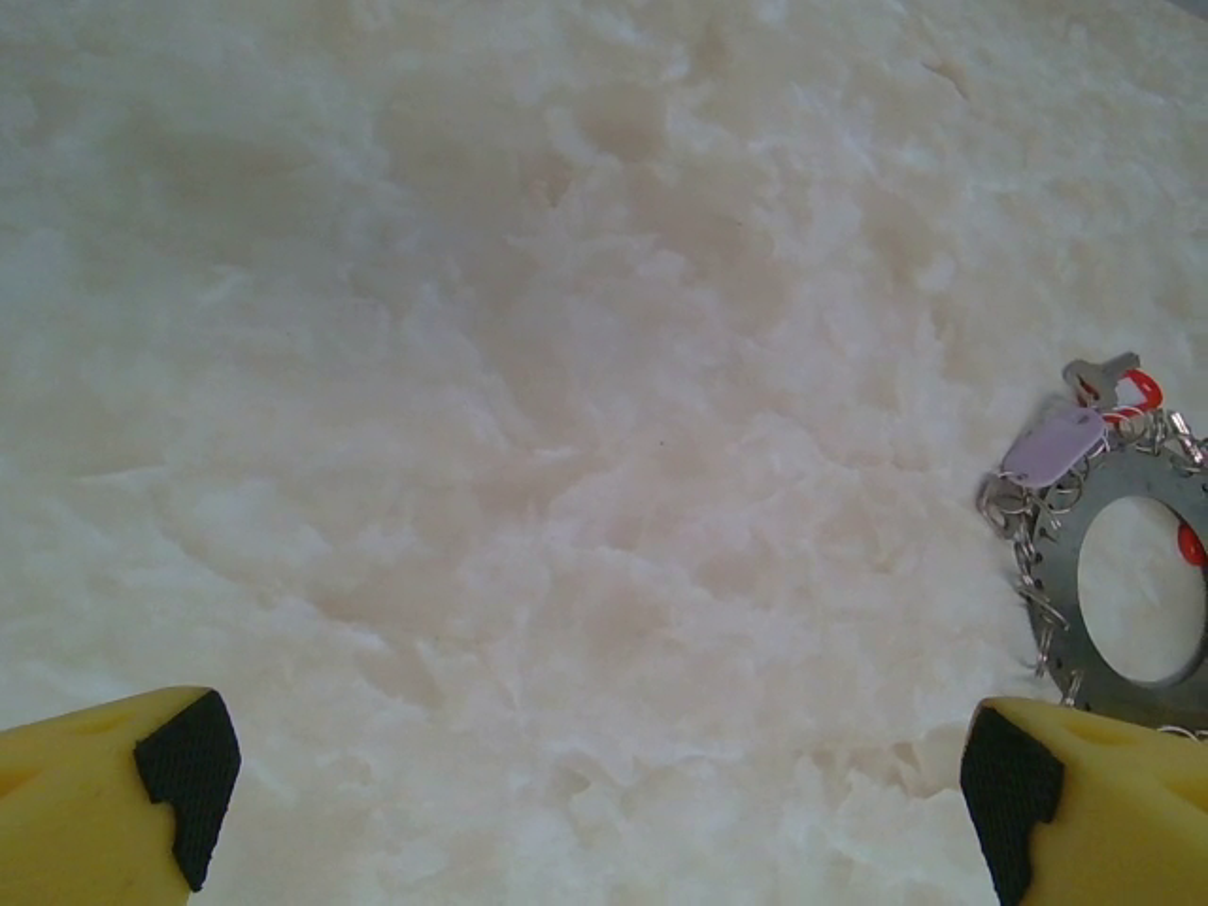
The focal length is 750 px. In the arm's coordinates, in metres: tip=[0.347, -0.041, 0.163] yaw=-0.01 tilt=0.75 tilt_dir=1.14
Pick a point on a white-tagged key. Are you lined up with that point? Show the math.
White-tagged key: at (1071, 433)
Going straight down, the gripper lands at: (424, 663)
Offset right in the picture ≈ 0.275 m
Offset up in the picture ≈ 0.097 m
Picture right, in the arm's axes = (cos(yaw), sin(yaw)) = (cos(-0.01), sin(-0.01)) = (1.000, -0.010)
Picture up, in the arm's axes = (-sin(yaw), cos(yaw)) = (0.010, 1.000)
Move = offset right × picture right + offset up × picture up = 0.275 × (1.000, -0.010) + 0.097 × (0.010, 1.000) = (0.276, 0.094) m
New position = tip + move = (0.347, -0.041) + (0.276, 0.094) = (0.623, 0.053) m
Distance to move = √(0.276² + 0.094²) = 0.292 m
Lined up (within 0.02 m)? 0.292 ≥ 0.02, so no
